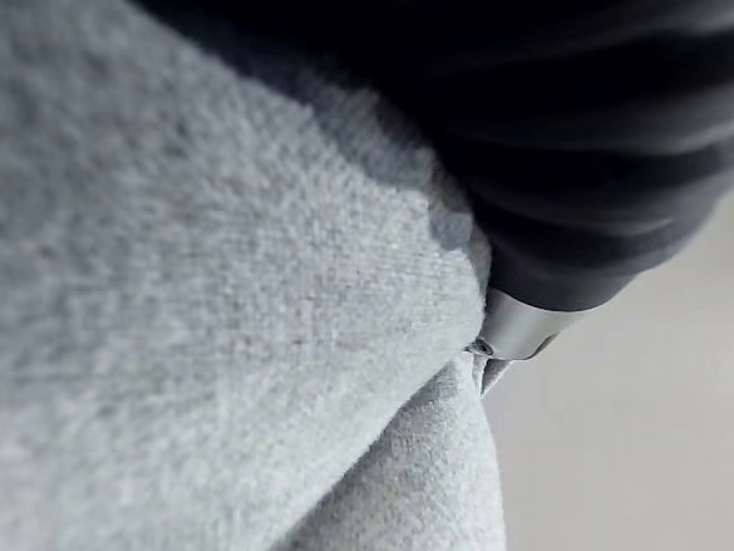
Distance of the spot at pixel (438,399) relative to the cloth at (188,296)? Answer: 0.059 m
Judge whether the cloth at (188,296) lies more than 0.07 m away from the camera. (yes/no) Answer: no
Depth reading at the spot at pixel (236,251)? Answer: 0.051 m
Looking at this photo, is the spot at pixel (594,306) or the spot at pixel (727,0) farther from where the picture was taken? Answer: the spot at pixel (594,306)
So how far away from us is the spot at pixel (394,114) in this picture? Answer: 0.065 m
